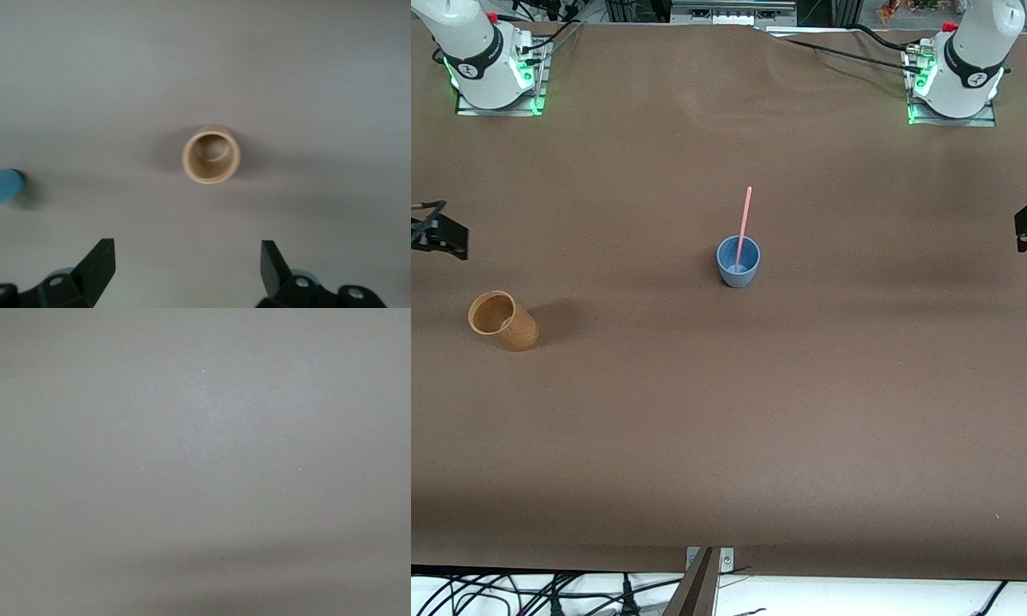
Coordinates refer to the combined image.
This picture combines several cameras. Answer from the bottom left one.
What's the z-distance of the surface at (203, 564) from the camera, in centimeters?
53.2

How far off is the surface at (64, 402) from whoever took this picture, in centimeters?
54.3

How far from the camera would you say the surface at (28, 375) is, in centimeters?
54.7

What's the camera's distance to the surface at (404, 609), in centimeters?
51.0

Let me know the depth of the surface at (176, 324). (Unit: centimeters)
52.9

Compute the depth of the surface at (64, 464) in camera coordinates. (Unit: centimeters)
54.5

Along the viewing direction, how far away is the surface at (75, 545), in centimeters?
54.6

